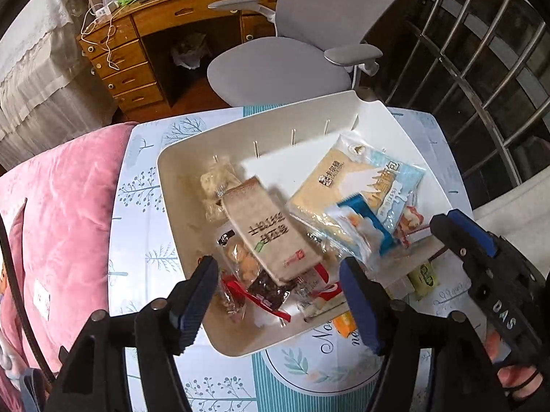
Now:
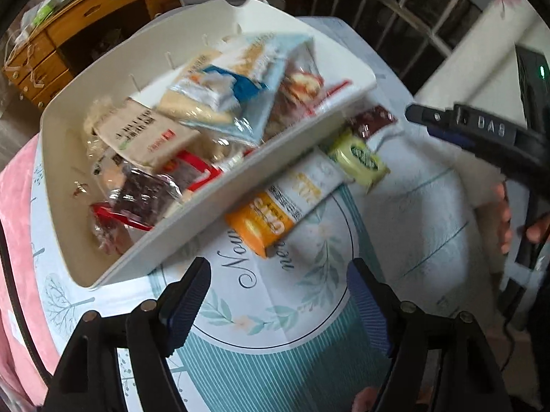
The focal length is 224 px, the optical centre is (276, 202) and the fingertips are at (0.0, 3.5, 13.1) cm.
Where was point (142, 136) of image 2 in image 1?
[276, 244]
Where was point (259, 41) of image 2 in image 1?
[387, 170]
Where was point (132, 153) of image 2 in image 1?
[267, 260]
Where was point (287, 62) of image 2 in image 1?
[404, 200]
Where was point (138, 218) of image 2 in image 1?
[269, 304]
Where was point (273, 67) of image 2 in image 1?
[395, 206]
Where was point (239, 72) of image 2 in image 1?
[371, 204]
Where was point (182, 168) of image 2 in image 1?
[309, 275]
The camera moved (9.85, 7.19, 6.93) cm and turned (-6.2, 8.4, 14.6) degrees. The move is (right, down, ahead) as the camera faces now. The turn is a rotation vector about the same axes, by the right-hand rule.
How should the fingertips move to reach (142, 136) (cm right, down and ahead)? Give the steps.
Same point in image 1: (276, 244)
Lens distortion: too large to triangulate
Depth by eye ≈ 17.3 cm
Right of the camera ≈ -12.4 cm
Down from the camera ≈ -6.1 cm
Offset = (right, down, depth) - fingertips = (-12.4, -6.1, 17.3) - (0.0, 3.5, 13.1) = (-12.4, -9.6, 4.2) cm
Would closing now pinch that exact spot? no
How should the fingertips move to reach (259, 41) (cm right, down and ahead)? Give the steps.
Same point in image 1: (387, 170)
Lens distortion: too large to triangulate
Depth by eye ≈ 18.3 cm
Right of the camera ≈ -1.6 cm
Down from the camera ≈ -16.4 cm
Offset = (right, down, depth) - fingertips = (-1.6, -16.4, 18.3) - (0.0, 3.5, 13.1) = (-1.6, -19.9, 5.2) cm
Would closing now pinch that exact spot? no
